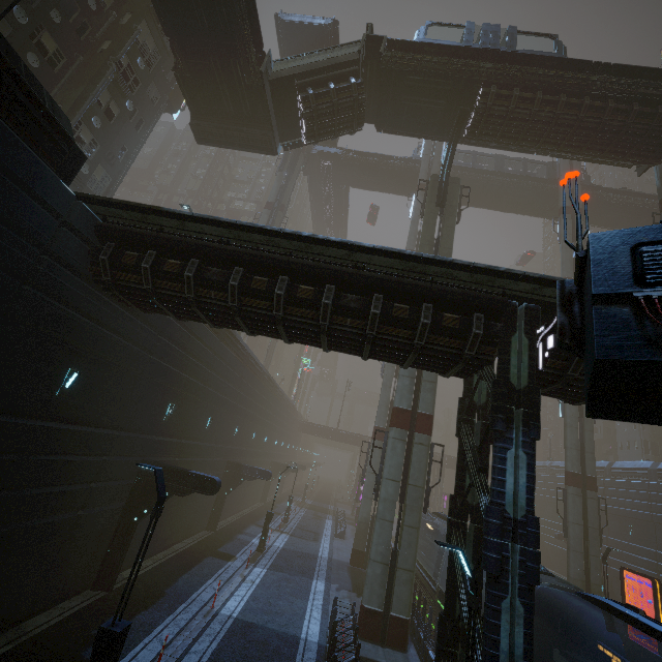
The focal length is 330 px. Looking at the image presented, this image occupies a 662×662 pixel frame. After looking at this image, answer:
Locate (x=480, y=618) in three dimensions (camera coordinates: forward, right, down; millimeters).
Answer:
(8516, 3845, 7385)

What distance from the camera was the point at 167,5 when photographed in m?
17.1

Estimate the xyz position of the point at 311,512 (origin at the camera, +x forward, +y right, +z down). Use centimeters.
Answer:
(4294, -248, 2355)

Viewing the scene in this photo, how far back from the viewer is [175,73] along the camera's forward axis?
20328 mm

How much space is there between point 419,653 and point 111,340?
17848 millimetres

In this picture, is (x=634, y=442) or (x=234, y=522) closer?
(x=234, y=522)

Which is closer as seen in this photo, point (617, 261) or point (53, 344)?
point (617, 261)

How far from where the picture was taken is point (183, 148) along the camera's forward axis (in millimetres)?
64875

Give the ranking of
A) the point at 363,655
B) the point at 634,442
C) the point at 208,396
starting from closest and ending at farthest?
1. the point at 363,655
2. the point at 208,396
3. the point at 634,442

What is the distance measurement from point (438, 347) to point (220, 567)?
18180 millimetres

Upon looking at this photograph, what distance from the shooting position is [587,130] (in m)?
19.6

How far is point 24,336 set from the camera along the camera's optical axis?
8.77 m

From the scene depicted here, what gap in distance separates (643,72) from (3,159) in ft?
94.1

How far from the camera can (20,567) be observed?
1005 cm

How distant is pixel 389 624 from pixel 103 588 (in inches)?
472

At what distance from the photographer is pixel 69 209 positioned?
926 cm

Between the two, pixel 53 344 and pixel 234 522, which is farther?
pixel 234 522

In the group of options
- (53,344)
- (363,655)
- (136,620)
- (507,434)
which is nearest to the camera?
(507,434)

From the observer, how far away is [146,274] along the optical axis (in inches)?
377

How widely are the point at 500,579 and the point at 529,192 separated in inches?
1739

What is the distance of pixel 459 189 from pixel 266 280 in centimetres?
1986

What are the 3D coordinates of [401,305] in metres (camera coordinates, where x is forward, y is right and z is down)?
(8.98, 1.92, -0.69)

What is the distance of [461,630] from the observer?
8.94 metres
